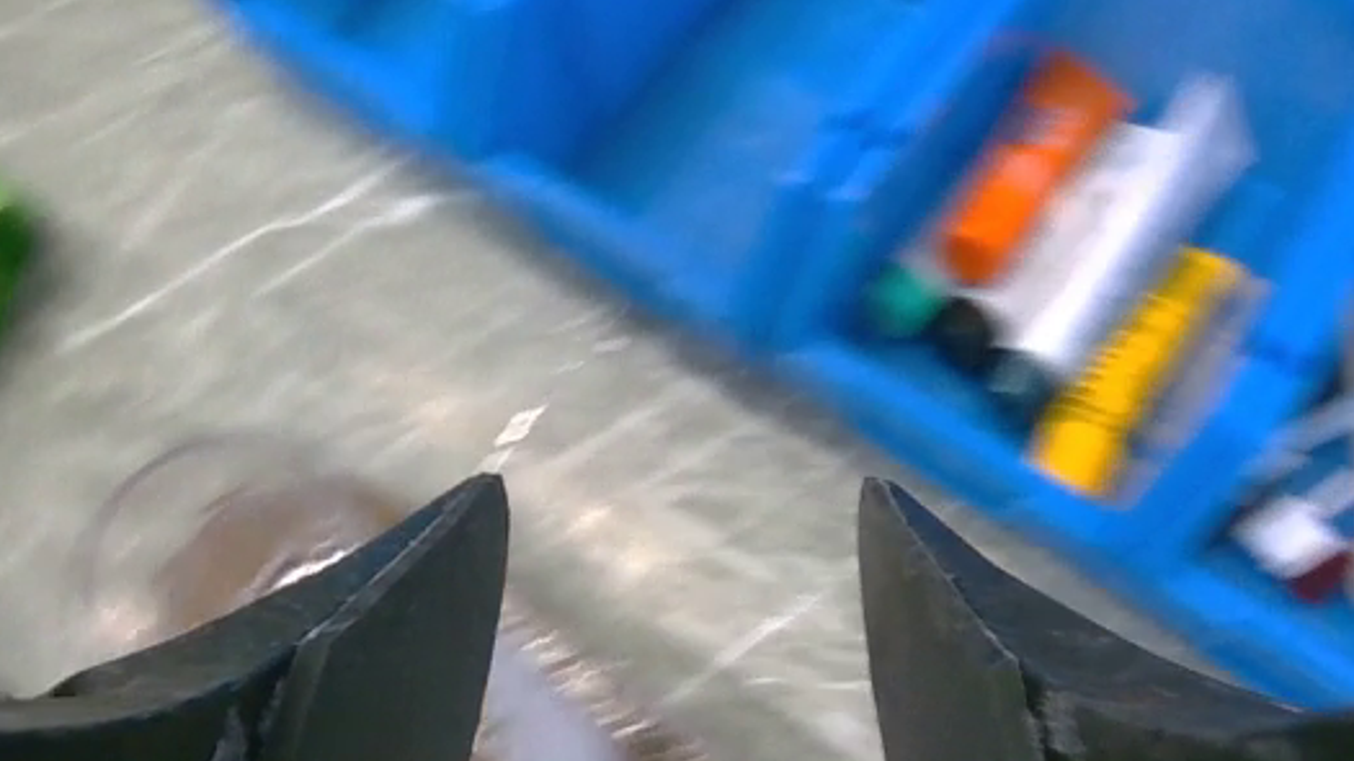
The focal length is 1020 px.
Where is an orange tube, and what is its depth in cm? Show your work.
Position in the image: (1069, 104)
Endpoints: (993, 147), (1054, 195)
Size in pixels = sqrt((1054 - 993)**2 + (195 - 147)**2) = 78 px
Actual size ~ 3.3 cm
Depth = focal length * actual size / size in pixels = 1020 * 3.3 / 78 = 43.2 cm
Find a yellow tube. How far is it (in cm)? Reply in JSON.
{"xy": [1081, 444], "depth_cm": 39.4}
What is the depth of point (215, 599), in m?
0.377
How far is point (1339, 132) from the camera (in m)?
0.406
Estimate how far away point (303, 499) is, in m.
0.396
